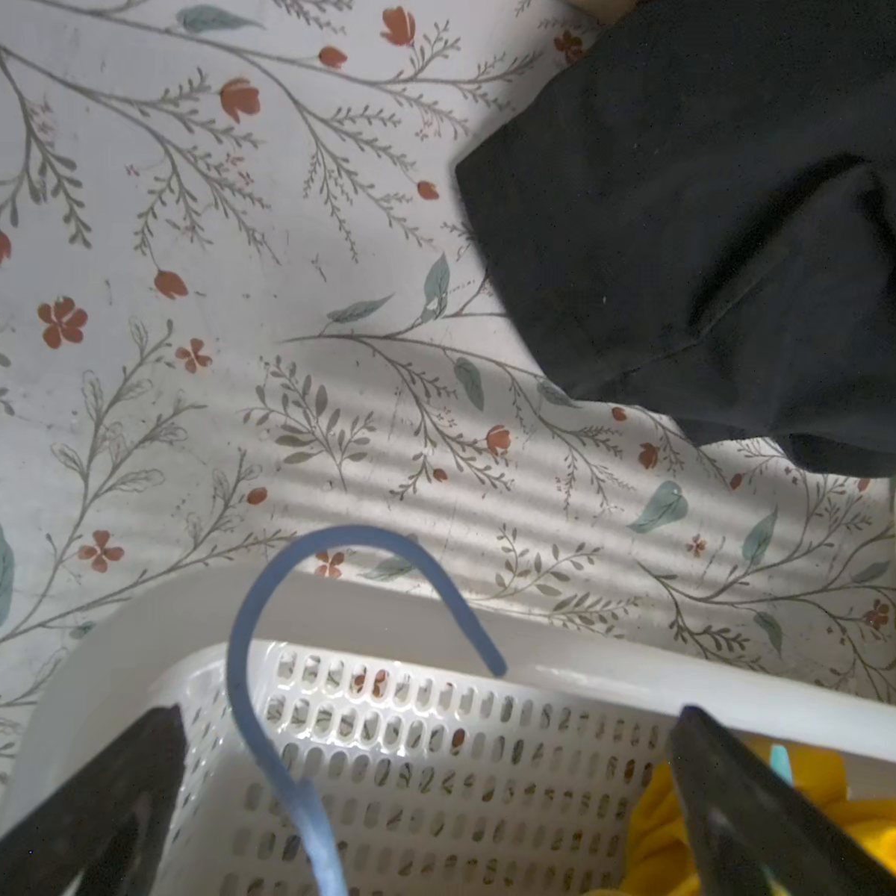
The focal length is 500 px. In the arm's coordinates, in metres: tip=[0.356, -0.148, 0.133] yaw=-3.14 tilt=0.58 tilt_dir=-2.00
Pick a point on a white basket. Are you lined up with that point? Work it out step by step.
White basket: at (478, 779)
Going straight down, the gripper lands at: (349, 593)
Offset right in the picture ≈ 0.055 m
Offset up in the picture ≈ -0.075 m
Picture right, in the arm's axes = (cos(yaw), sin(yaw)) = (cos(-3.14), sin(-3.14)) = (-1.000, -0.002)
Picture up, in the arm's axes = (-sin(yaw), cos(yaw)) = (0.002, -1.000)
Move = offset right * picture right + offset up * picture up = 0.055 * (-1.000, -0.002) + (-0.075) * (0.002, -1.000) = (-0.055, 0.075) m
Target = tip + move = (0.356, -0.148) + (-0.055, 0.075) = (0.301, -0.073) m
Length of the move = sqrt((-0.055)^2 + 0.075^2) = 0.093 m
Lined up (within 0.02 m)? 0.093 >= 0.02, so no
